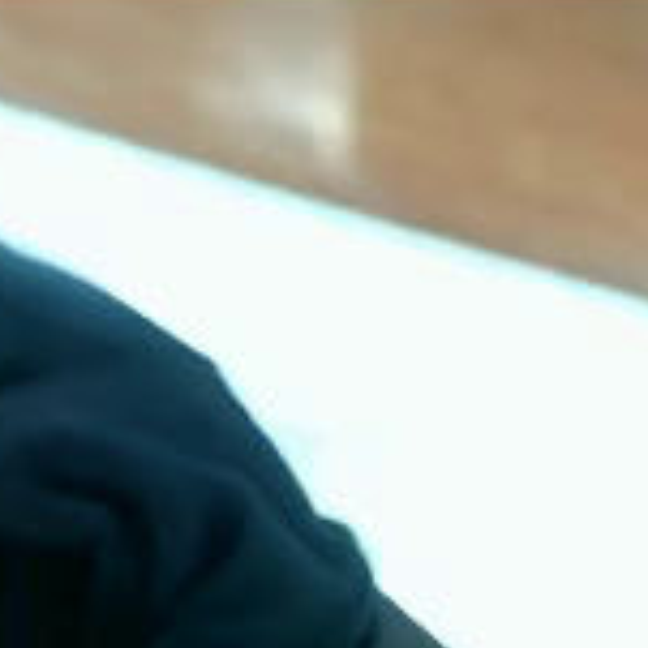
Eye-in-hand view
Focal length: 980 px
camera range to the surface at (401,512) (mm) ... 739
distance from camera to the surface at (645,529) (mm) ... 739
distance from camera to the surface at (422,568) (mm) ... 713
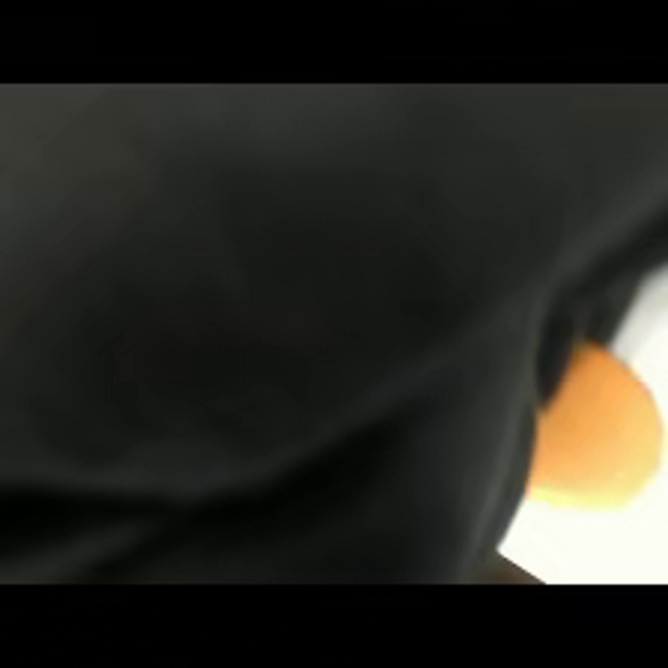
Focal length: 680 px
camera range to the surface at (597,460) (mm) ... 135
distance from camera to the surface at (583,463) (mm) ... 136
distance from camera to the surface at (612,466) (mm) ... 134
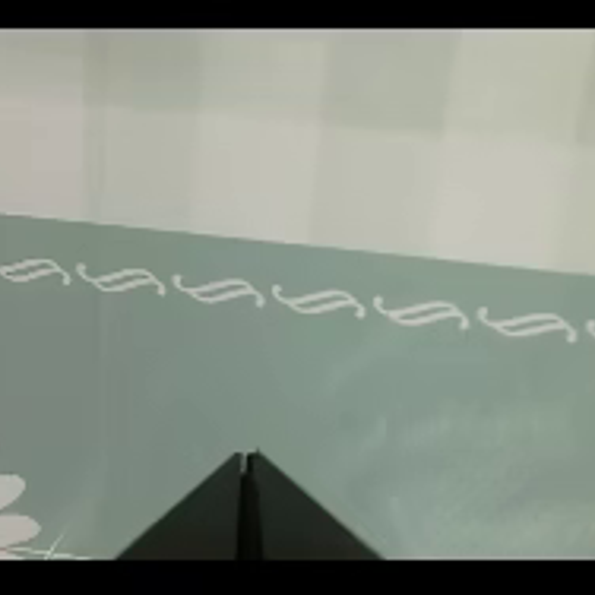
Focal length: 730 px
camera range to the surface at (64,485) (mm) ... 293
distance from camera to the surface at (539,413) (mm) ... 279
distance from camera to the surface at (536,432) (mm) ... 280
